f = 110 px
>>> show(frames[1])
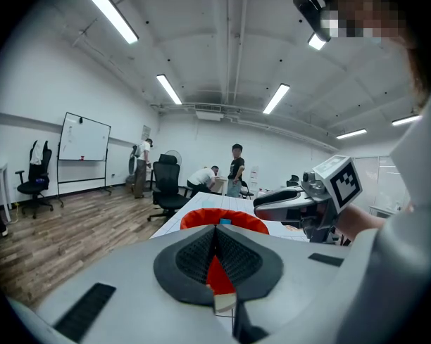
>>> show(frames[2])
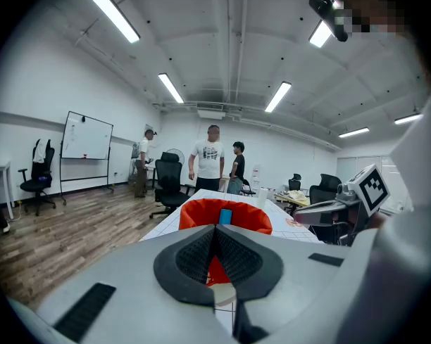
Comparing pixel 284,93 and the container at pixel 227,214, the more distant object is pixel 284,93.
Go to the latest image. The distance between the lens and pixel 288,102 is 3.0 m.
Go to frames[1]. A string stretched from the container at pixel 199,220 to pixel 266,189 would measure 4.1 m.
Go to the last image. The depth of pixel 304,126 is 3.5 m.
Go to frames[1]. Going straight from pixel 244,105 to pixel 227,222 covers 4.4 m.
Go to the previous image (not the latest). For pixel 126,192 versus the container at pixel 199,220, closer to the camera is the container at pixel 199,220.
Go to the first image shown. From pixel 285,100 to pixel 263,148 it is 1.9 m.
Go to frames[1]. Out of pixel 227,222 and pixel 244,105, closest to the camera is pixel 227,222.
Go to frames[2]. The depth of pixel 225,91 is 2.9 m.
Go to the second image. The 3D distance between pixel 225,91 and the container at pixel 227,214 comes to 3.7 m.
